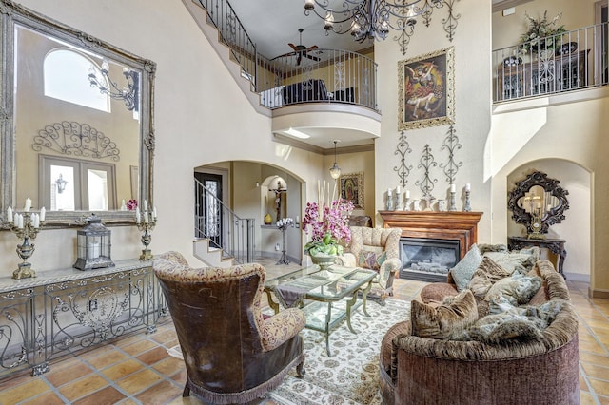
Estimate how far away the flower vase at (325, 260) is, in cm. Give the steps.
Edges: (310, 254), (336, 259)
True size ≈ 31.3 cm
Apparent size = sqrt((336 - 310)^2 + (259 - 254)^2) = 26 px
Focal length ≈ 290 px
Distance = focal length * true size / apparent size = 290 * 31.3 / 26 = 349.1 cm
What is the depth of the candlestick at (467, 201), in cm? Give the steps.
Edges: (467, 190), (467, 212)
True size ≈ 38.0 cm
Apparent size = 212 - 190 = 22 px
Distance = focal length * true size / apparent size = 290 * 38.0 / 22 = 500.9 cm
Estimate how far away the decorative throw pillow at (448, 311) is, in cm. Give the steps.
Edges: (410, 323), (478, 309)
True size ≈ 35.9 cm
Apparent size = sqrt((478 - 410)^2 + (323 - 309)^2) = 69 px
Distance = focal length * true size / apparent size = 290 * 35.9 / 69 = 150.9 cm
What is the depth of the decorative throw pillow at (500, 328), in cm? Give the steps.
Edges: (468, 333), (537, 325)
True size ≈ 31.9 cm
Apparent size = sqrt((537 - 468)^2 + (333 - 325)^2) = 69 px
Distance = focal length * true size / apparent size = 290 * 31.9 / 69 = 134.1 cm
